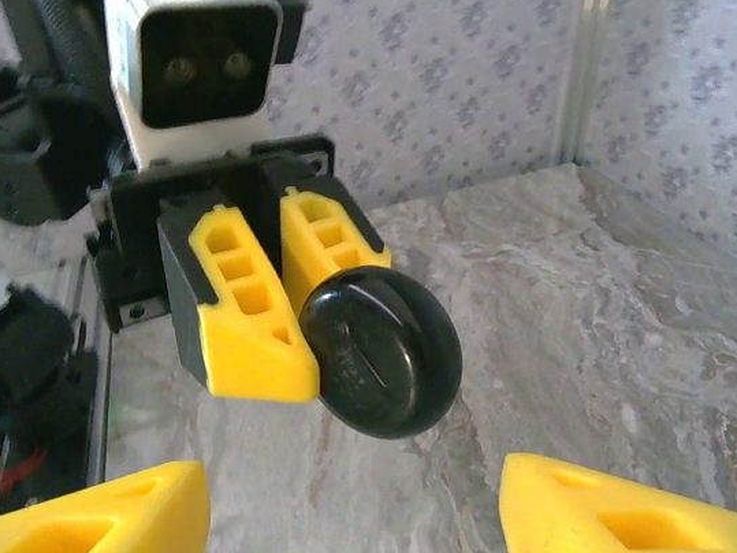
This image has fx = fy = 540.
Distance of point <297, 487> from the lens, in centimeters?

43.7

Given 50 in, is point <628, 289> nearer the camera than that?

yes

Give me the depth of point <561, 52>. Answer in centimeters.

80.4

